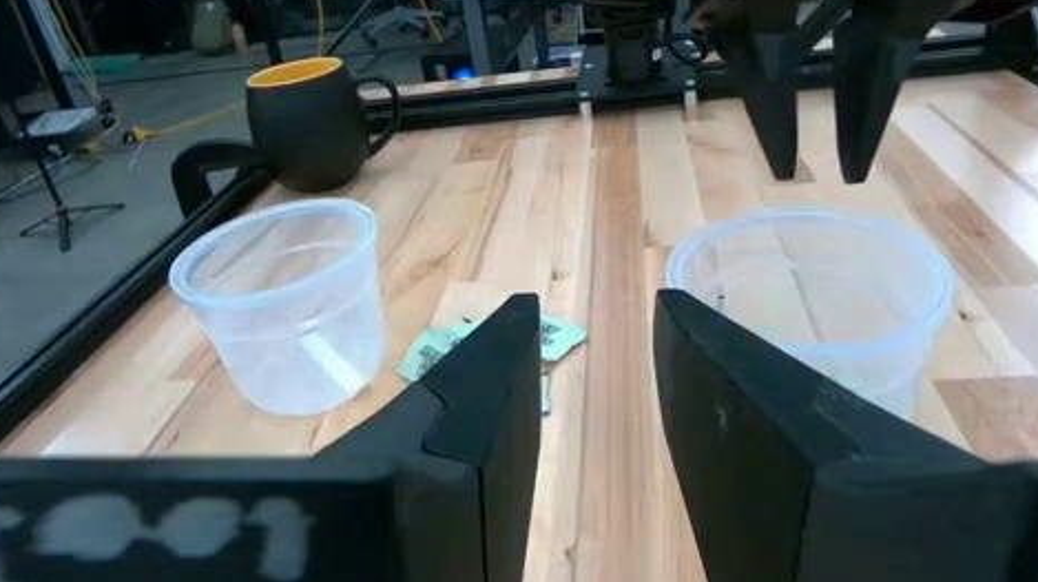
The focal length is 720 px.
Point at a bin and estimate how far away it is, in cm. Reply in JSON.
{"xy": [811, 308], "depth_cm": 33.4}
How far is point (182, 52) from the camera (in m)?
5.075
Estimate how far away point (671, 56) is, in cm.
76.3
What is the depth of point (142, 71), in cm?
520.9
